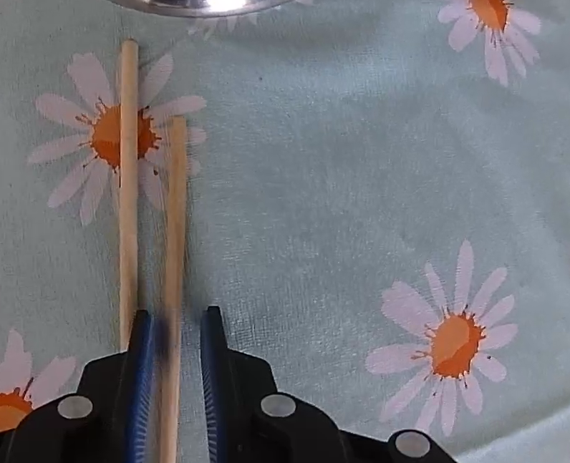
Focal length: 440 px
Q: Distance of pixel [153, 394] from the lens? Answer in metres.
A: The z-distance from the camera to pixel [153, 394] is 0.126 metres.
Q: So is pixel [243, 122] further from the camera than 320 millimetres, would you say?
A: No
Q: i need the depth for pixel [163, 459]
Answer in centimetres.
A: Pixel [163, 459] appears at a camera distance of 12.4 centimetres.
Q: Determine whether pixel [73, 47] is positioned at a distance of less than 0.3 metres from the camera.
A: Yes
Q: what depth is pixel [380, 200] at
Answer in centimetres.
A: From where the picture was taken, pixel [380, 200] is about 14.2 centimetres away.
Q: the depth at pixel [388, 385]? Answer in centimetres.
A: Relative to the camera, pixel [388, 385] sits at a depth of 14.3 centimetres.
